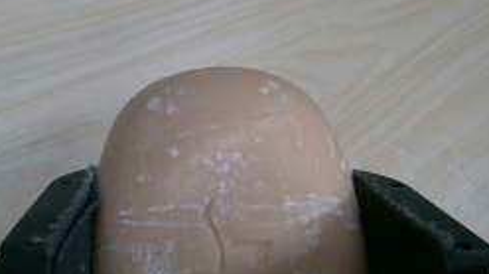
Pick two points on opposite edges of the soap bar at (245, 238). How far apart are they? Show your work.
Real size ≈ 5.1 cm
Endpoints: (95, 238), (359, 238)
Size in pixels = 359 - 95 = 264 px
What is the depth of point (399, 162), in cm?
24.4
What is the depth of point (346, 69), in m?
0.254
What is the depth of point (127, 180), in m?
0.082
